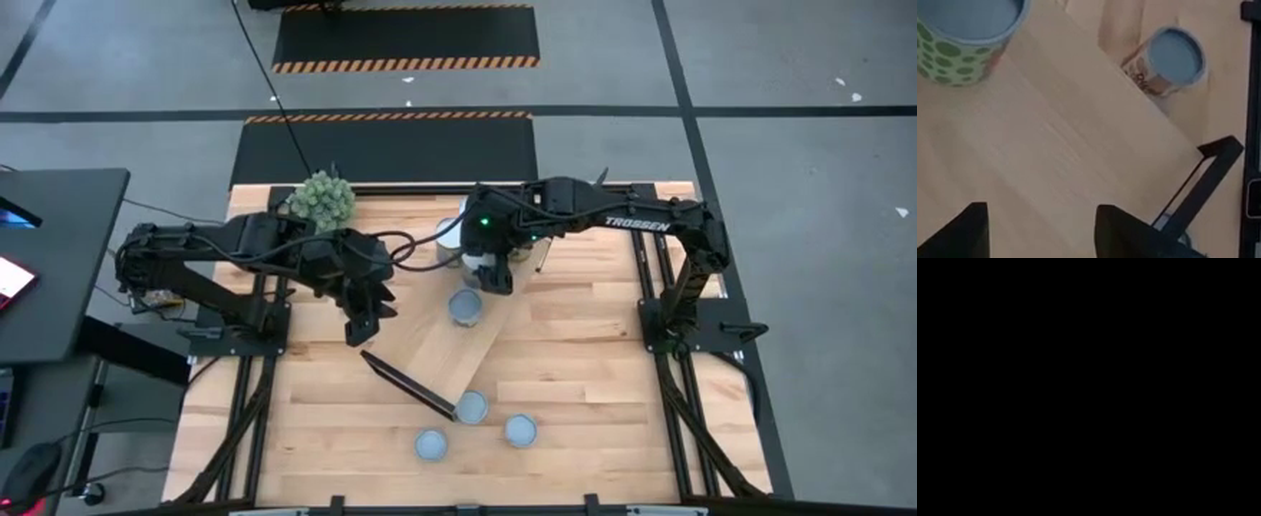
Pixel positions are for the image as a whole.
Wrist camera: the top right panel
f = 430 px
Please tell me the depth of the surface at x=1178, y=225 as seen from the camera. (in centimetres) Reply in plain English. It's 25 cm away.
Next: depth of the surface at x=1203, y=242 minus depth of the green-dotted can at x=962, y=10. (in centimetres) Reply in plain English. The surface at x=1203, y=242 sits 26 cm further back.
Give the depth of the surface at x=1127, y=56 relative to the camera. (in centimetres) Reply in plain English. Around 49 cm.
